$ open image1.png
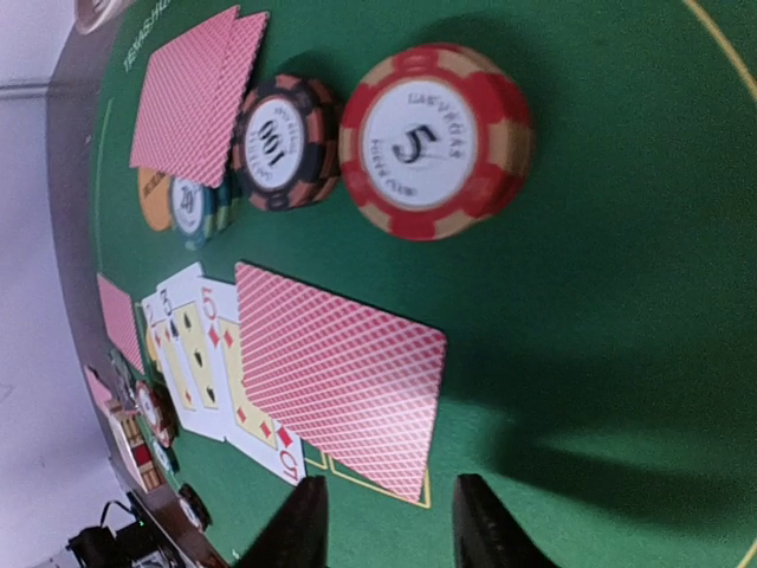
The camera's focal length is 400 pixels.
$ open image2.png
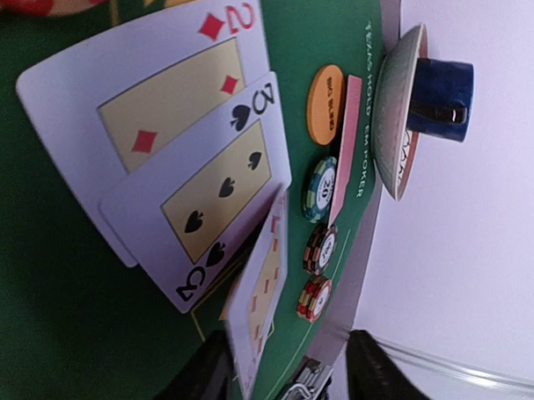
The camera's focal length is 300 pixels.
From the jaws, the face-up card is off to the left as seen in the photo.
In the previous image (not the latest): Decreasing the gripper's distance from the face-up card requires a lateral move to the left.
